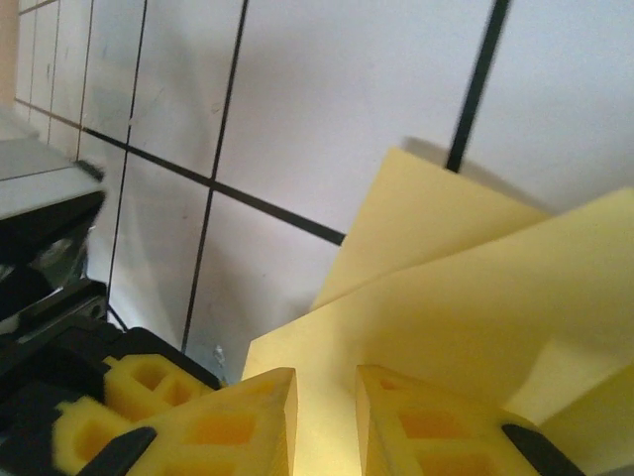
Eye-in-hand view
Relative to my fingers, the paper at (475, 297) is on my right.
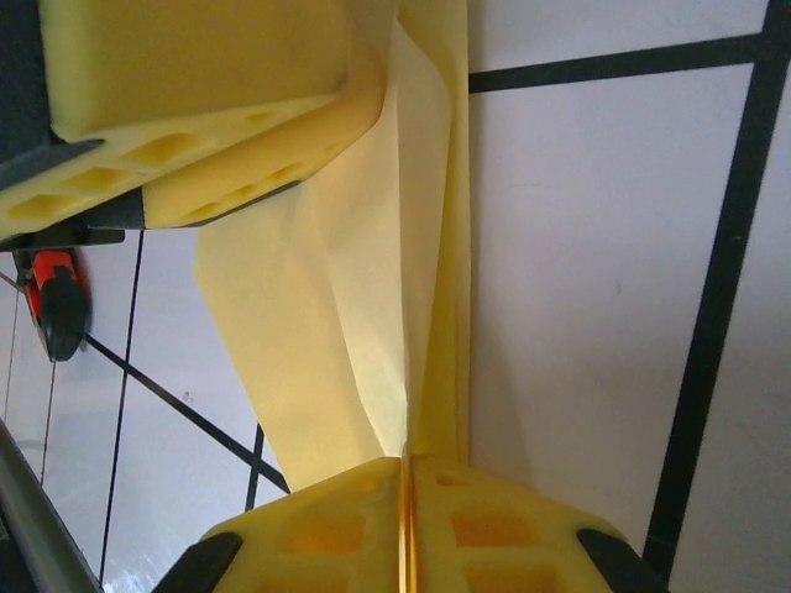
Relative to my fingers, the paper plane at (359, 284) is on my left.
